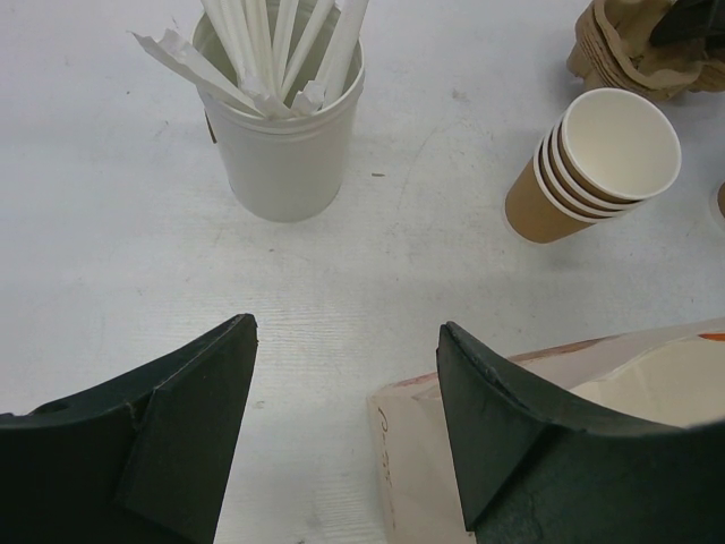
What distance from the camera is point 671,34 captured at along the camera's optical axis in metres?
0.391

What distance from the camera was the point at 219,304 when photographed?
37.4 cm

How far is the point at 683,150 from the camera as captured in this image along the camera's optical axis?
476 mm

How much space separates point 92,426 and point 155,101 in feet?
1.421

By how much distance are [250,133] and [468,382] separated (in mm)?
219

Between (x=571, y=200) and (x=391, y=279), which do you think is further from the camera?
(x=391, y=279)

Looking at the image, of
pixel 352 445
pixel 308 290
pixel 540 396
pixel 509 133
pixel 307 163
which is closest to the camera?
pixel 540 396

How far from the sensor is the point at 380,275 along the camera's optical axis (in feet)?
1.303

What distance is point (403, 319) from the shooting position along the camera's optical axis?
38.9 cm

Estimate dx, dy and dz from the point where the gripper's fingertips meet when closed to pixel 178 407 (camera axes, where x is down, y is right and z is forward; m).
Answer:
(0.009, -0.031, -0.061)

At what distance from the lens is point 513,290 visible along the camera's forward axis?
40.8 cm

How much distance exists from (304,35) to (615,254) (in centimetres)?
34.6

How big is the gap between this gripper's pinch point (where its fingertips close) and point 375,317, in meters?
0.238

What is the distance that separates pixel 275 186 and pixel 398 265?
0.430ft

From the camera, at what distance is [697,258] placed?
0.441 meters

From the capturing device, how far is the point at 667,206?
454mm

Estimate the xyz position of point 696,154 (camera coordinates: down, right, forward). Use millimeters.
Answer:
(-133, 364, 477)

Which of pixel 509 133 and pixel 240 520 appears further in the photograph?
pixel 509 133

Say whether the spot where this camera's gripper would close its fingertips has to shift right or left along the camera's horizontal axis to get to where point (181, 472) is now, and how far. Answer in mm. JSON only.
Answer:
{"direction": "left", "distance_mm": 32}

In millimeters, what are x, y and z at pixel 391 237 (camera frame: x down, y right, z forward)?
(-36, 29, 409)

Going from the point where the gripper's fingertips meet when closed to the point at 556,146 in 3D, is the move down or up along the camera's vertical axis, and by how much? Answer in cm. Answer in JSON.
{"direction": "up", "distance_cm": 10.9}

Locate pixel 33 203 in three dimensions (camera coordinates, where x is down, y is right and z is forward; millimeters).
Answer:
(-64, -281, 379)

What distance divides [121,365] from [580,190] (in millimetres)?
370

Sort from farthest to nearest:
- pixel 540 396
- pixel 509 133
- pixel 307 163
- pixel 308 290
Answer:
1. pixel 509 133
2. pixel 308 290
3. pixel 307 163
4. pixel 540 396

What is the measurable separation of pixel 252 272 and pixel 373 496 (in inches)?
8.18

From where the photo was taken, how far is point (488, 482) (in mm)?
88

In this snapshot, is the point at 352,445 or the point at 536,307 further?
the point at 536,307
